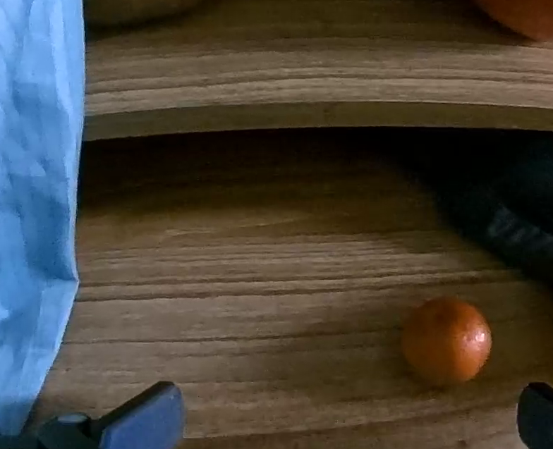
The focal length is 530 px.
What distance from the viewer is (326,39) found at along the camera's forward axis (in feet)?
0.513

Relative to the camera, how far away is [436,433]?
15.6 centimetres

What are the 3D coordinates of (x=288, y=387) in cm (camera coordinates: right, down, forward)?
(0.3, 5.4, 16.7)

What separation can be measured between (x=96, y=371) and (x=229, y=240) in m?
0.070

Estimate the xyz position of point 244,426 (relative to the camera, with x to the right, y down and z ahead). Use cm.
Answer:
(-1.2, 6.6, 16.0)

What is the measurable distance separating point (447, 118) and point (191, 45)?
0.275 feet

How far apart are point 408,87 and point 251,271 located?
87mm

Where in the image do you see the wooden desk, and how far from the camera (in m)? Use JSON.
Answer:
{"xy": [262, 251], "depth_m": 0.194}

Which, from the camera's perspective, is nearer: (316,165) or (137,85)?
(137,85)

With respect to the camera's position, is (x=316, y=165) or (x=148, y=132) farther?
(x=316, y=165)

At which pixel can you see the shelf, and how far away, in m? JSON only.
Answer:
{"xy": [347, 68], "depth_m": 0.150}

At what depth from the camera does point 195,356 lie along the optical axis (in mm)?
174

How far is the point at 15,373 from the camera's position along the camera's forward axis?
6.41 inches

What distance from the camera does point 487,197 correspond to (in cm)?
18.0

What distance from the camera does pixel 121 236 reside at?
0.199 metres

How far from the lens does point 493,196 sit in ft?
0.586

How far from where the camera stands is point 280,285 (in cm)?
18.7

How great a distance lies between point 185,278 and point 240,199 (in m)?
0.039
